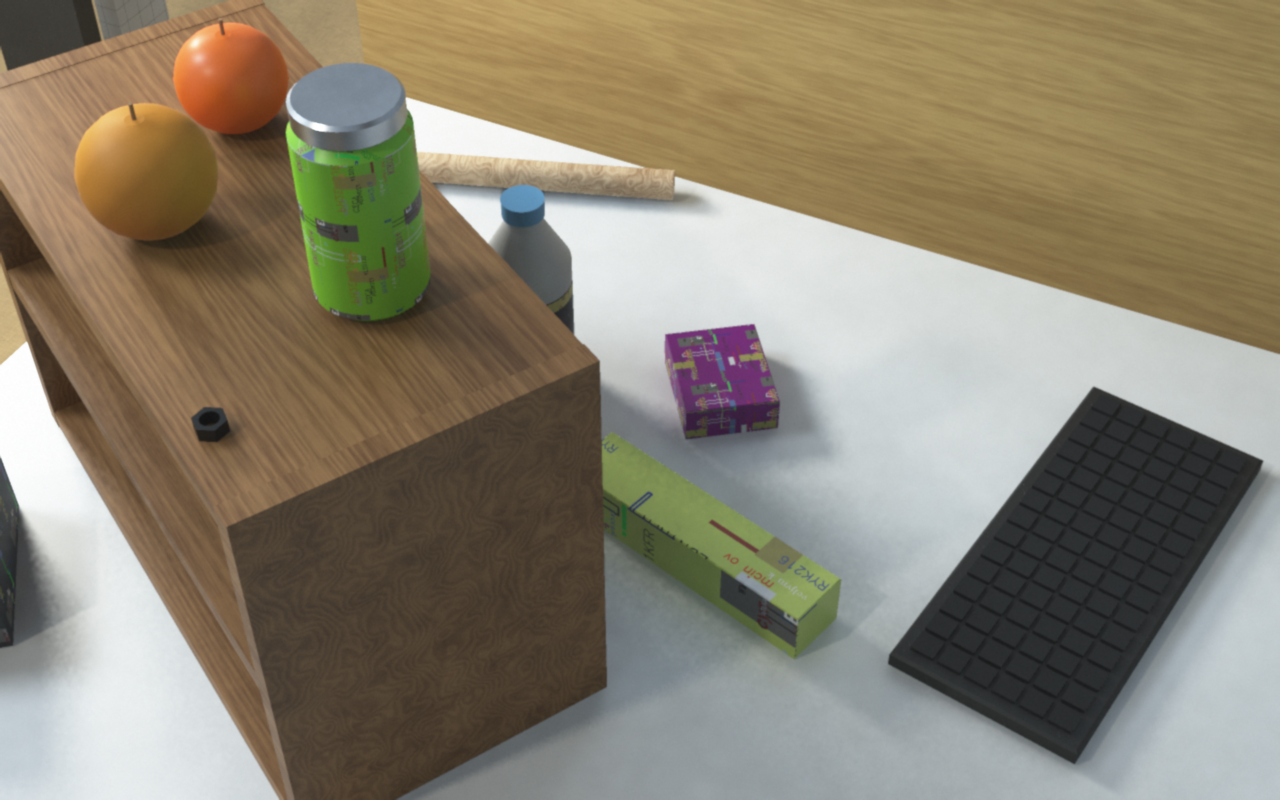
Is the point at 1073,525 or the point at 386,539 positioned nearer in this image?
the point at 386,539

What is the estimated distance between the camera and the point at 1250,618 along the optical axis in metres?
1.14

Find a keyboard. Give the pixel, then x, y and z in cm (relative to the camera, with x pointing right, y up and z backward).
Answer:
[1077, 572], at (28.8, -11.3, -114.7)

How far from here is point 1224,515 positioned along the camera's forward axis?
1.19m

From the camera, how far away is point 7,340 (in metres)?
2.55

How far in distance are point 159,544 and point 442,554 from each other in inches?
12.71

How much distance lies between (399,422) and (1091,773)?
48.5 cm

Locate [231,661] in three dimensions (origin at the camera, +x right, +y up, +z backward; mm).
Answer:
(-257, -165, -1097)

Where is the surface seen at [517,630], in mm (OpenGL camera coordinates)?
(-71, -133, -1009)

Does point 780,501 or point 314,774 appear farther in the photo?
point 780,501

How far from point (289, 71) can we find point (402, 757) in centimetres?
43.0

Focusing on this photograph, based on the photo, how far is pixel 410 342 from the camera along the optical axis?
0.92 metres

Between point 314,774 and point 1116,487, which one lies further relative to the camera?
point 1116,487

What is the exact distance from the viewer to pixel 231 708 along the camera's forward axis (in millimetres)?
1072

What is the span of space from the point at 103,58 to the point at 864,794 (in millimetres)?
659

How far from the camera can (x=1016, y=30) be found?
1342mm

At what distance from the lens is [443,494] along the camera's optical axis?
898mm

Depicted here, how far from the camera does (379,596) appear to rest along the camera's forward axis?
919 mm
